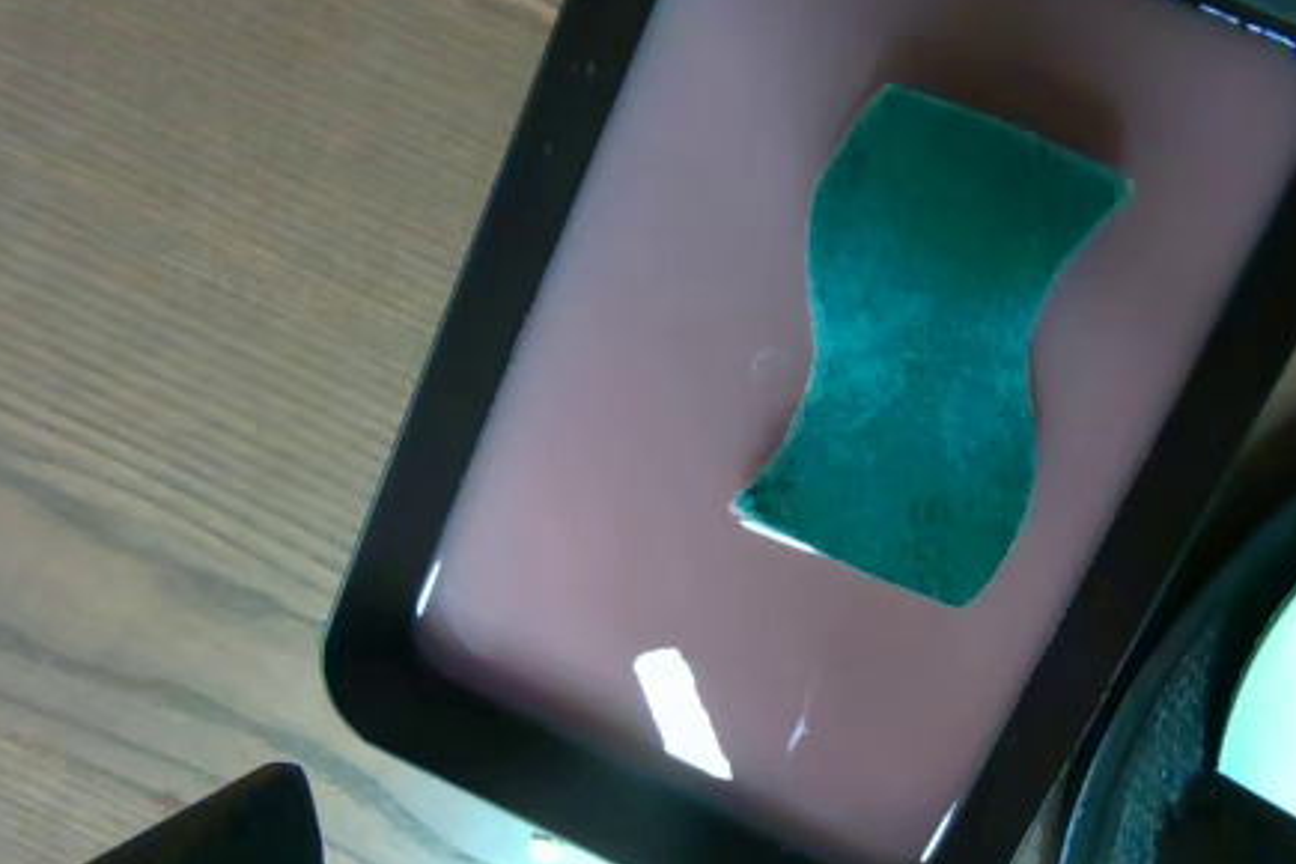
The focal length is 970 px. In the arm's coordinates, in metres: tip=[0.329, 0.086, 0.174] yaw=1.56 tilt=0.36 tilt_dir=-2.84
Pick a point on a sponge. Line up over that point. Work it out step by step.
Sponge: at (960, 207)
Going straight down, the gripper lands at: (805, 540)
Gap right in the picture ≈ 0.036 m
Gap up in the picture ≈ 0.082 m
Picture right, in the arm's axes = (cos(yaw), sin(yaw)) = (cos(1.56), sin(1.56)) = (0.011, 1.000)
Picture up, in the arm's axes = (-sin(yaw), cos(yaw)) = (-1.000, 0.011)
Move = gap right · picture right + gap up · picture up = 0.036 · (0.011, 1.000) + 0.082 · (-1.000, 0.011) = (-0.082, 0.037) m
Target = tip + move = (0.329, 0.086) + (-0.082, 0.037) = (0.247, 0.123) m
Distance to move = √((-0.082)² + 0.037²) = 0.090 m
Already lined up (within 0.02 m)? 0.090 ≥ 0.02, so no
